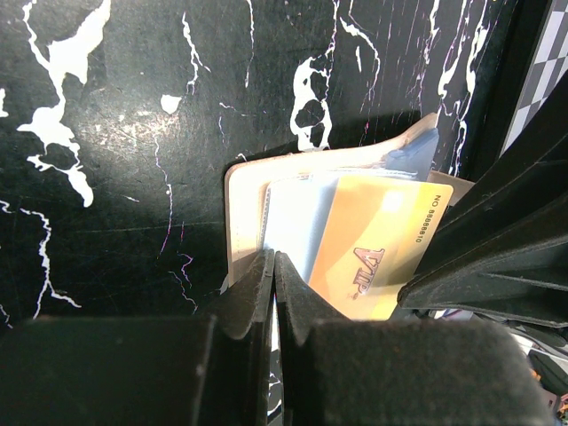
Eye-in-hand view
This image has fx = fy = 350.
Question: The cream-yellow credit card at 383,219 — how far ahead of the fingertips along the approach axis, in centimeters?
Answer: ~1.2 cm

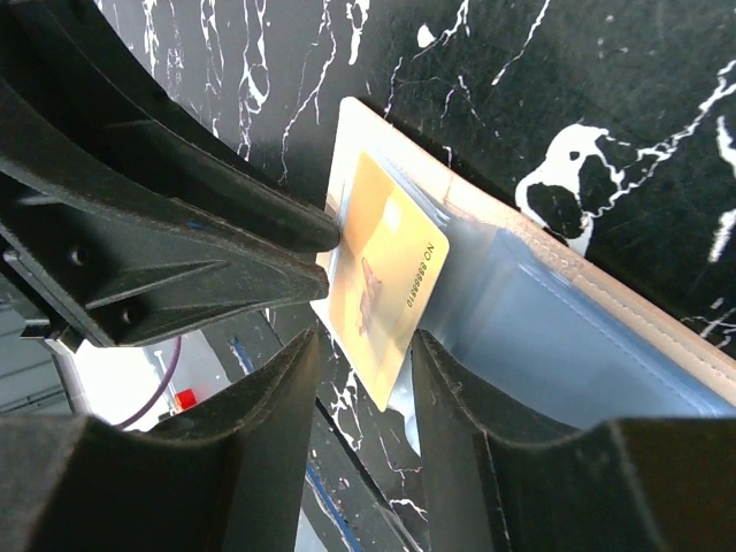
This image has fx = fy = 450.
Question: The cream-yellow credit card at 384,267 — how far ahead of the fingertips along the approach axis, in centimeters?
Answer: ~2.3 cm

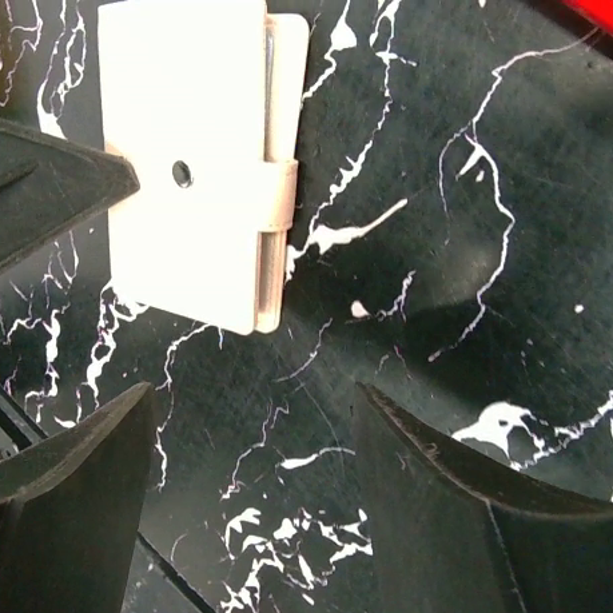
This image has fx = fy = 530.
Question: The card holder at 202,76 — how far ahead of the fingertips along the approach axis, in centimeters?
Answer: ~7.8 cm

